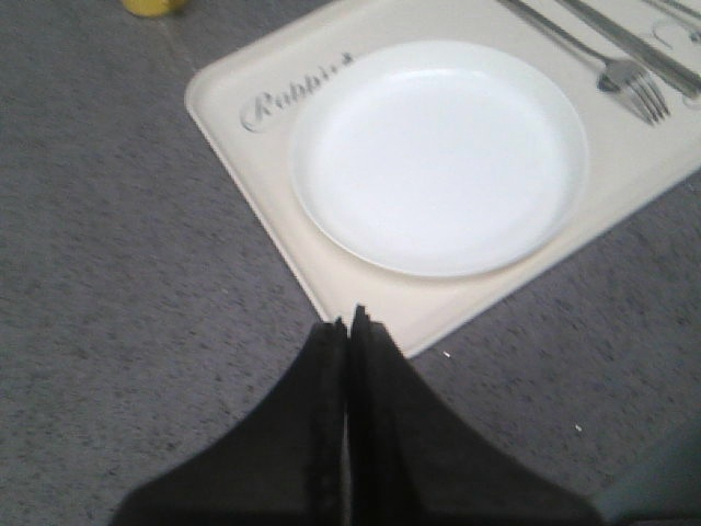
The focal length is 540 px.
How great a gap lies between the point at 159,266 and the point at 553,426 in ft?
0.809

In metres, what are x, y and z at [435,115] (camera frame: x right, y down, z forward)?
(0.059, -0.087, 0.379)

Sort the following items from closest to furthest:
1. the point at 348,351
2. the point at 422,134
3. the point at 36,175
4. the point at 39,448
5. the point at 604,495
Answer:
1. the point at 348,351
2. the point at 604,495
3. the point at 39,448
4. the point at 422,134
5. the point at 36,175

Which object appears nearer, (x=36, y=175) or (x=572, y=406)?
(x=572, y=406)

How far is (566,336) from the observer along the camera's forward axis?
28.9 centimetres

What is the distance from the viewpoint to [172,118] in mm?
412

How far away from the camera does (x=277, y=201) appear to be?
0.359m

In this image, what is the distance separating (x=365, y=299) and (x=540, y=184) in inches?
5.25

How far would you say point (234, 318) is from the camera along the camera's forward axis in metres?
0.318

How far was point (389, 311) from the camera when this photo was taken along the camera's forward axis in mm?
308

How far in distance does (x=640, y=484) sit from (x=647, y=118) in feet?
0.748

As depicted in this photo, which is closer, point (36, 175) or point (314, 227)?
point (314, 227)

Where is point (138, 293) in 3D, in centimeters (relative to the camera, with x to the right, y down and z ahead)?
(-13.2, 3.4, 33.5)

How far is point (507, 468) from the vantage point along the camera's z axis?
67 millimetres

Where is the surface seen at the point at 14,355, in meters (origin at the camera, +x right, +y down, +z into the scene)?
(-0.201, 0.070, 0.323)

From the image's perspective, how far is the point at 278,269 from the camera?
333 mm

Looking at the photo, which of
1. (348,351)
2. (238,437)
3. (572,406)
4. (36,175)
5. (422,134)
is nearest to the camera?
(238,437)

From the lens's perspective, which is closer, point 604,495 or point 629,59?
point 604,495

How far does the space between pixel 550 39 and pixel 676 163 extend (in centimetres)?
13.3

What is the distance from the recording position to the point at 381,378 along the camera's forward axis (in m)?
0.092

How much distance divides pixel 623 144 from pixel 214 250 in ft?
0.892

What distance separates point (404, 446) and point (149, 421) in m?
0.260

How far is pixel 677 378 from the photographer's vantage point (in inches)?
10.67
